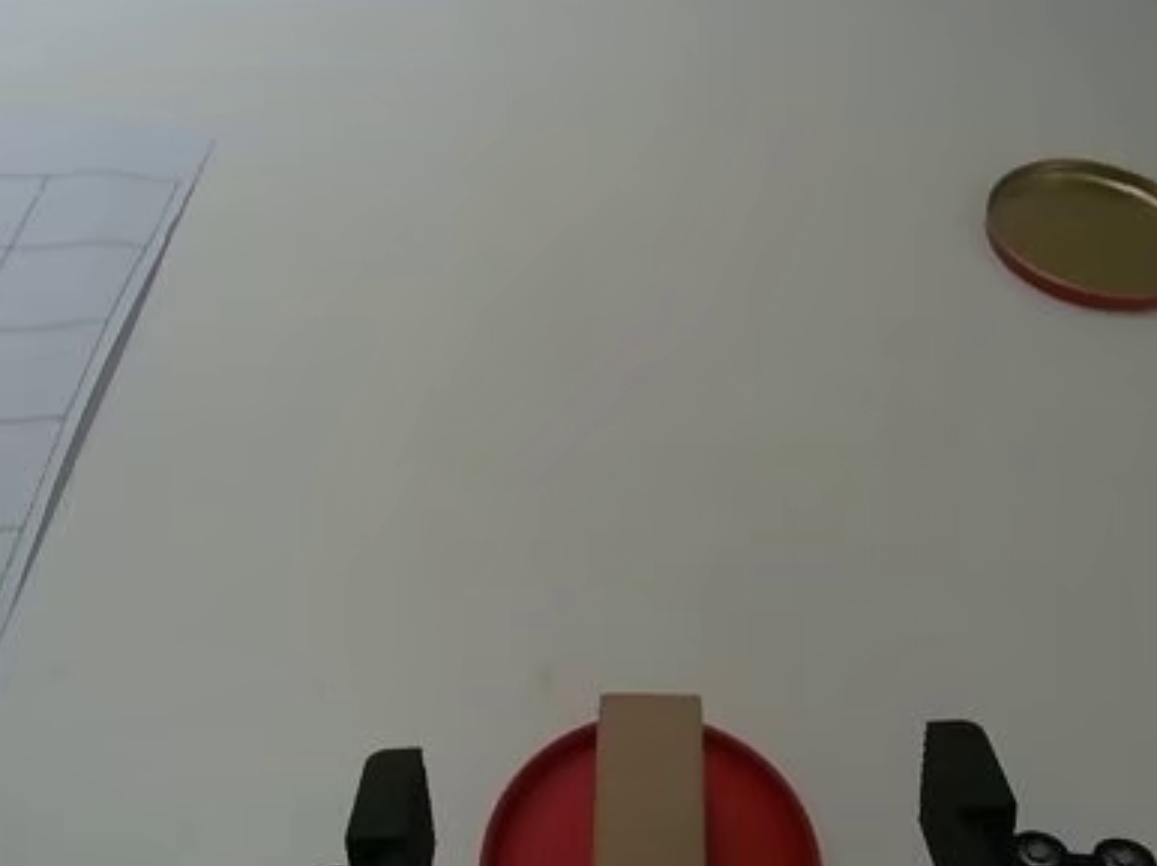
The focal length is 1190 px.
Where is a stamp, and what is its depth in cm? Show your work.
Location: (648, 843)
Endpoints: (594, 852), (705, 852)
Size in the image = 705 - 594 = 111 px
True size ≈ 1.8 cm
Distance from the camera = focal length * true size / size in the image = 1190 * 1.8 / 111 = 19.3 cm
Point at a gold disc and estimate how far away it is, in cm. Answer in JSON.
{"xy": [1098, 232], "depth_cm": 35.9}
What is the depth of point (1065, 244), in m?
0.35
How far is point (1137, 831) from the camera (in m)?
0.24
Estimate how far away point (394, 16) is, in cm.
41.2
